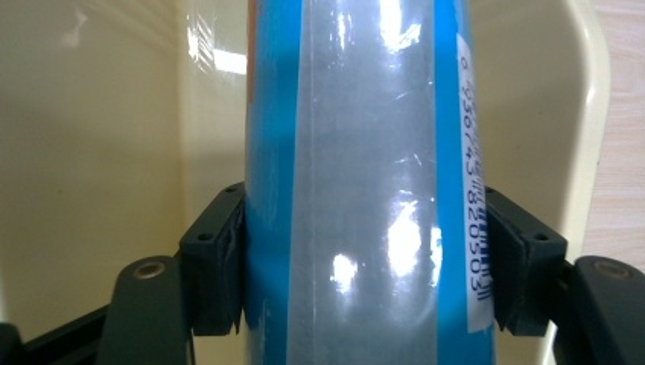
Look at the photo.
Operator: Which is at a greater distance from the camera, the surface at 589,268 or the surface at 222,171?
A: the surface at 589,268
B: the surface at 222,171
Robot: B
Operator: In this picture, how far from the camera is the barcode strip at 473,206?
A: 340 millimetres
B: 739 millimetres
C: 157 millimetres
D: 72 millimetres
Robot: D
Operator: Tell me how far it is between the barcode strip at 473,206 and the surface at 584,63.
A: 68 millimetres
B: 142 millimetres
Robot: A
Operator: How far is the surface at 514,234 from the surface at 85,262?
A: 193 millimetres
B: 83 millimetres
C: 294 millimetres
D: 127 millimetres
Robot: D
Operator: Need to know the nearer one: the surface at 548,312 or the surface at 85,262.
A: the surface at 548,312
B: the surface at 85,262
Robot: A
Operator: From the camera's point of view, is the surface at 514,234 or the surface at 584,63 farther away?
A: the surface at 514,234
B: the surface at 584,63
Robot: B
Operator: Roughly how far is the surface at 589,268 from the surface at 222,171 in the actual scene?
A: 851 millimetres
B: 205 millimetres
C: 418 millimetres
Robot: B
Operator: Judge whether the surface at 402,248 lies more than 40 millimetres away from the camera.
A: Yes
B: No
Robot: A
